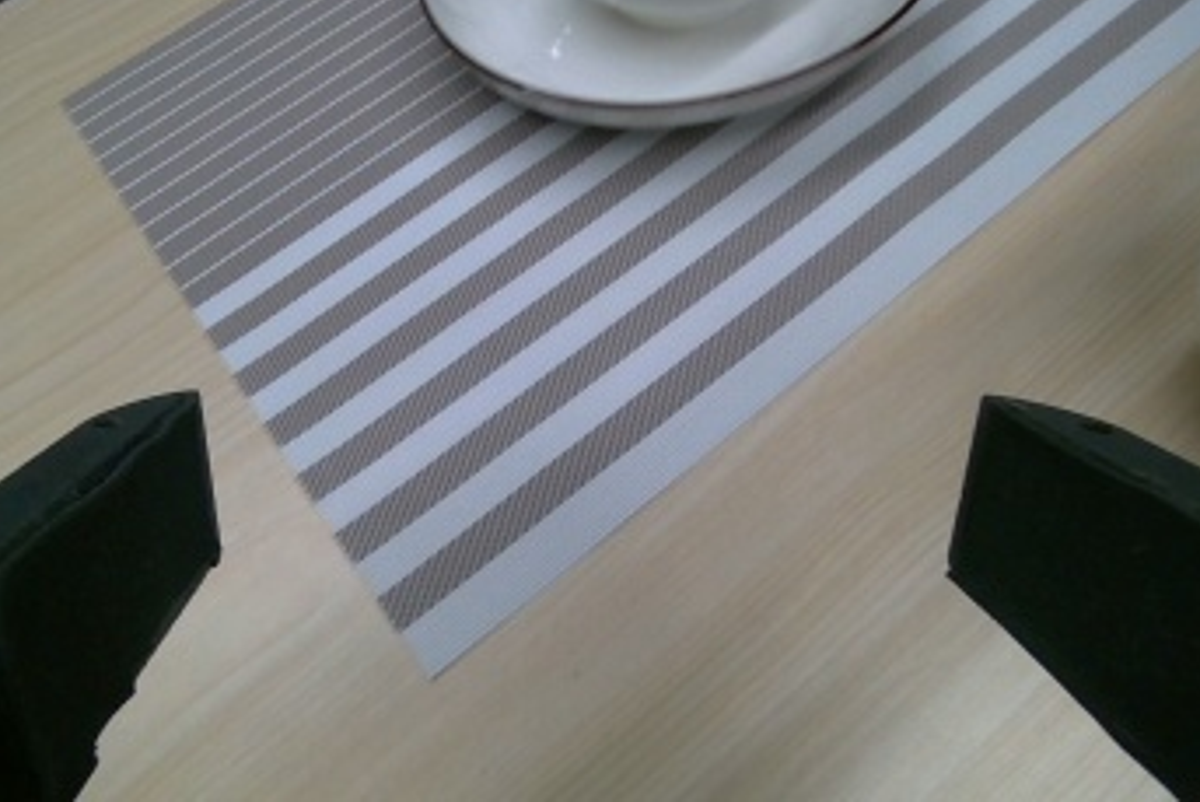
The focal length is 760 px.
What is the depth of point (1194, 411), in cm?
18.9
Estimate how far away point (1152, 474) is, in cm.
6.7
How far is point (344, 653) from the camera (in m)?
0.20
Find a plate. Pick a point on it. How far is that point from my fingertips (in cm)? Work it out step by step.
Where the fingertips would meet: at (578, 432), depth: about 11.4 cm
Plate: at (603, 71), depth: about 27.1 cm
Forward = object depth - fingertip depth = 27.1 - 11.4 = 15.7 cm
Right of the fingertips: about 2.2 cm
Down from the fingertips: about -11.8 cm
Total distance = sqrt(forward^2 + right^2 + down^2) = sqrt(15.7^2 + 2.2^2 + (-11.8)^2) = 19.8 cm
